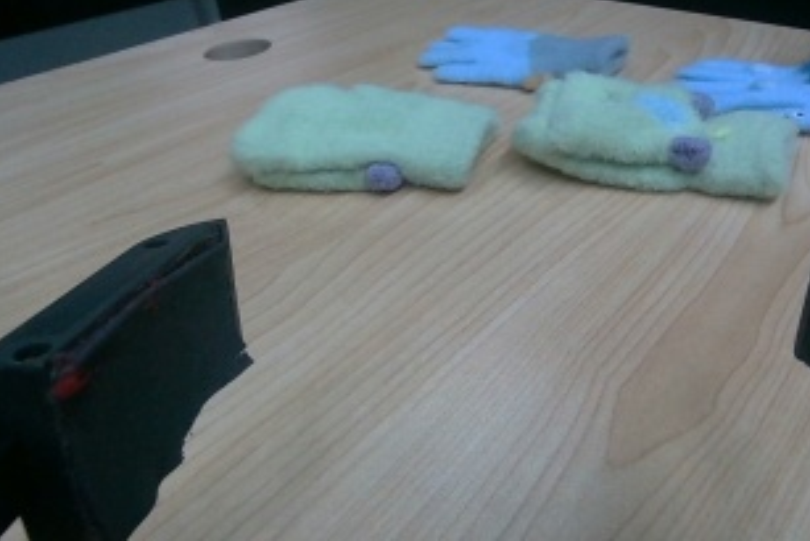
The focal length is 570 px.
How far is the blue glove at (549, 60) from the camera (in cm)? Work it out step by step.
Physical size ≈ 12.6 cm
Edges: (423, 53), (621, 65)
Size in the image = √((621 − 423)² + (65 − 53)²) = 198 px
Distance from the camera = focal length × physical size ÷ size in the image = 570 × 12.6 ÷ 198 = 36.3 cm
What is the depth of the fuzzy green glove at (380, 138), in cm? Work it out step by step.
Physical size ≈ 11.1 cm
Edges: (236, 138), (489, 138)
Size in the image = 489 − 236 = 253 px
Distance from the camera = focal length × physical size ÷ size in the image = 570 × 11.1 ÷ 253 = 25.0 cm
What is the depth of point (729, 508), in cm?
12.8
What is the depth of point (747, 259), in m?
0.198
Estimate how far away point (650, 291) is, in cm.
18.8
